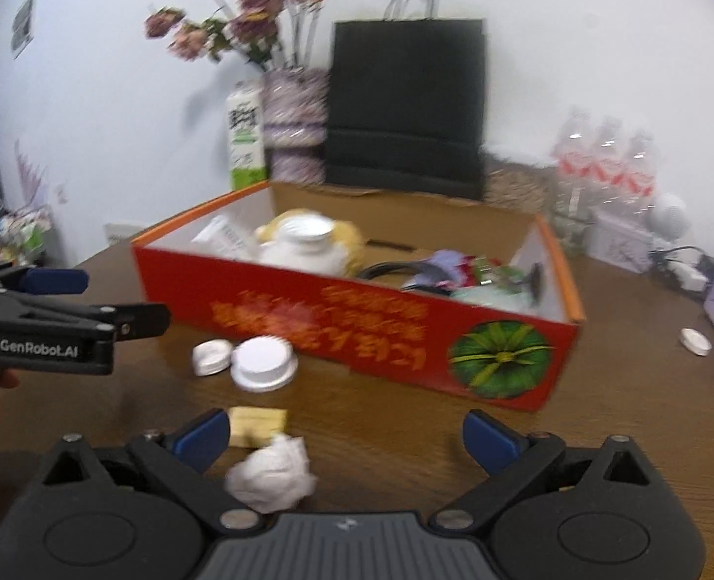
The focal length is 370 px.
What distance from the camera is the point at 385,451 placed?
186 mm

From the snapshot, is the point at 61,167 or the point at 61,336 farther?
the point at 61,167

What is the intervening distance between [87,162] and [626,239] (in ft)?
5.190

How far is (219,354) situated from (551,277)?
0.248 metres

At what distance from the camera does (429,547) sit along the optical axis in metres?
0.045

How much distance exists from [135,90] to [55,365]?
1102 mm

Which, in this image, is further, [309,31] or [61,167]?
[61,167]

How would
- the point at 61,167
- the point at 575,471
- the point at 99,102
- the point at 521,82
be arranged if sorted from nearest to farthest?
the point at 575,471 < the point at 521,82 < the point at 99,102 < the point at 61,167

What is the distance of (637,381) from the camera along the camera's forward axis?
0.232 metres

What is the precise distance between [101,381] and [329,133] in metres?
0.514

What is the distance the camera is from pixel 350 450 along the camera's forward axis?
186 millimetres

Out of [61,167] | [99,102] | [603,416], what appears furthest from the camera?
[61,167]

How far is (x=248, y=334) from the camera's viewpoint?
10.22 inches

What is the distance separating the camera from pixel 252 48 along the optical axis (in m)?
0.543

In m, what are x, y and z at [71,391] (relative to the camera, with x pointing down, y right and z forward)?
(0.071, -0.217, 0.207)

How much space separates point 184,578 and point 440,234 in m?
0.408

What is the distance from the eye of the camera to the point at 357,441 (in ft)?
0.631

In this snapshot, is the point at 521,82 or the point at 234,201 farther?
the point at 521,82

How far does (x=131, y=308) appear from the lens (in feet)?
0.534

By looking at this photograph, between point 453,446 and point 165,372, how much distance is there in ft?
0.662

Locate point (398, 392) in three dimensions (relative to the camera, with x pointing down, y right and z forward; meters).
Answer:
(0.065, 0.027, 0.227)

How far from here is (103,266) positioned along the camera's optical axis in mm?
405

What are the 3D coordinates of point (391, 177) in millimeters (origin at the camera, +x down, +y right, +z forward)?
(-182, 56, 571)
